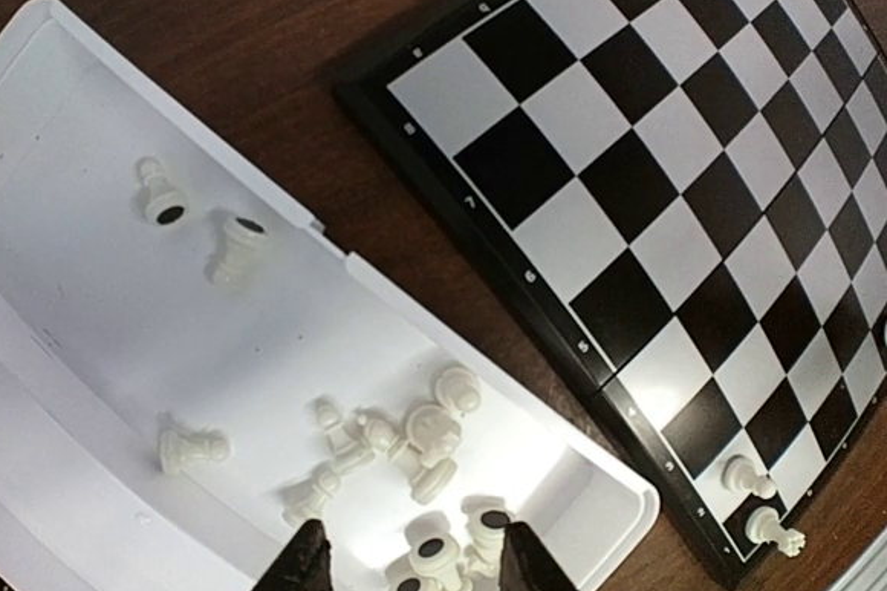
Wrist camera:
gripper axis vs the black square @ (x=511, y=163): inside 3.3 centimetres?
no

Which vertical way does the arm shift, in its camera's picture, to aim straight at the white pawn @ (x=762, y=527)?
down

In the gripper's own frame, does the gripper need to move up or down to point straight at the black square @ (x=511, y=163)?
up

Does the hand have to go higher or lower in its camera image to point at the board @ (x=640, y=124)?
up

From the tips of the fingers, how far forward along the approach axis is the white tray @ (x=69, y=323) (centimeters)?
7.9 centimetres

